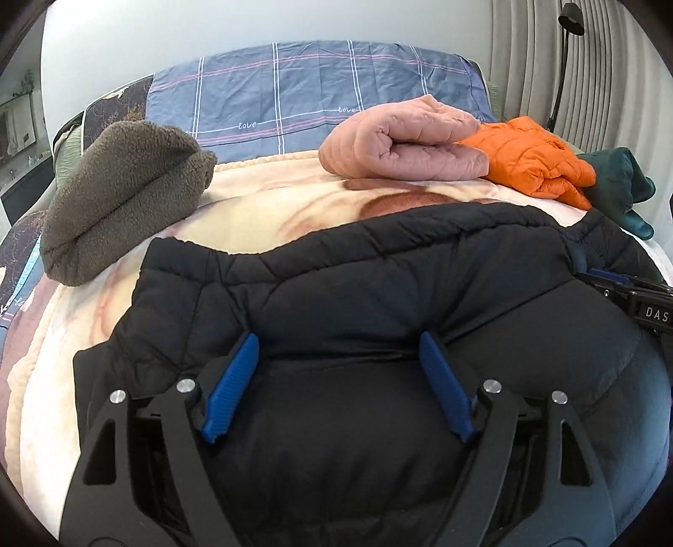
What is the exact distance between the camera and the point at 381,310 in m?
0.113

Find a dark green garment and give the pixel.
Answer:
(622, 185)

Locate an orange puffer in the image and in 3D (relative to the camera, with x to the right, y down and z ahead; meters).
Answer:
[534, 155], at (0.322, -0.186, 0.305)

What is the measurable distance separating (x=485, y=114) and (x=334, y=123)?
71.9cm

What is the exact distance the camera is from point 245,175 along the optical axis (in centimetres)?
54.9

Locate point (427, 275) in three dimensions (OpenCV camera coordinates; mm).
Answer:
(41, 3, 115)

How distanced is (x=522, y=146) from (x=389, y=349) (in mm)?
447

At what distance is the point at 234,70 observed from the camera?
71.8 centimetres

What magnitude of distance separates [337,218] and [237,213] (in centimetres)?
11.6

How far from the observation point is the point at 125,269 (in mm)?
215

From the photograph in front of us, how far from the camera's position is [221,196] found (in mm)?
485

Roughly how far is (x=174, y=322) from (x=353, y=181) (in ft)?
0.930

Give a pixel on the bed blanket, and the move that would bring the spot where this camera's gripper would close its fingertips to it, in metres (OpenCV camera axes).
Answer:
[260,202], offset (-0.093, -0.115, 0.165)

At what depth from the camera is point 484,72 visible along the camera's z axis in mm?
1041

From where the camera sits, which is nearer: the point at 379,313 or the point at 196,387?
the point at 196,387

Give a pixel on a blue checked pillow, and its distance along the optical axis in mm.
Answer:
[319, 88], 794 mm

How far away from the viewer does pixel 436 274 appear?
0.115m

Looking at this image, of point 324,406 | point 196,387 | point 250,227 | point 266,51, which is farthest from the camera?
point 266,51

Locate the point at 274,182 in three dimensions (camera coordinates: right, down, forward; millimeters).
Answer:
(-138, -186, 524)

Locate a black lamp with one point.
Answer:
(572, 19)

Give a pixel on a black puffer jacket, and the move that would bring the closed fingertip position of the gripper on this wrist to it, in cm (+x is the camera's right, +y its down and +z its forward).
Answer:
(378, 273), offset (1.9, -3.3, -1.4)

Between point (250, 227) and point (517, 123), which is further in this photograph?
point (517, 123)

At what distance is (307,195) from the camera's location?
301 millimetres
